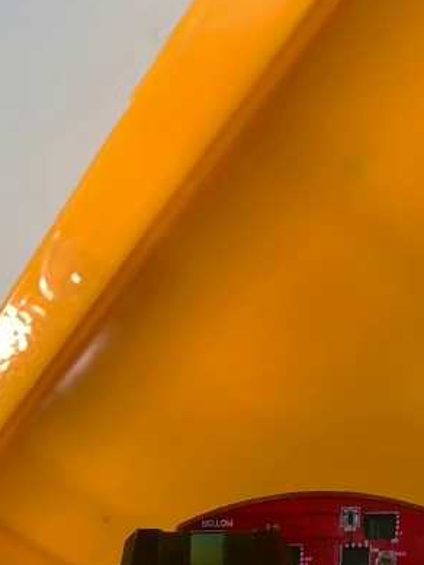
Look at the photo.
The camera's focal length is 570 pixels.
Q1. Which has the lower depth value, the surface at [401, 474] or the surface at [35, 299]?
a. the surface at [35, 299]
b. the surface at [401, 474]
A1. a. the surface at [35, 299]

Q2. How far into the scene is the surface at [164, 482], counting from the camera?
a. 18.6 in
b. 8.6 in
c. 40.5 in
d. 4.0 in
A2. b. 8.6 in

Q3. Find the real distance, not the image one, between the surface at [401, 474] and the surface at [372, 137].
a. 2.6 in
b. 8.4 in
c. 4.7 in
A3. c. 4.7 in

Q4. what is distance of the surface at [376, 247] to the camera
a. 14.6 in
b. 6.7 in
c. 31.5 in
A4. b. 6.7 in

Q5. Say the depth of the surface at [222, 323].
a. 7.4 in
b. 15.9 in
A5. a. 7.4 in

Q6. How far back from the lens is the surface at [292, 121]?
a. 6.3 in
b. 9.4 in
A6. a. 6.3 in

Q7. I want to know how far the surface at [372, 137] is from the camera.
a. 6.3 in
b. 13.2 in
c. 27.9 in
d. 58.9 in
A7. a. 6.3 in

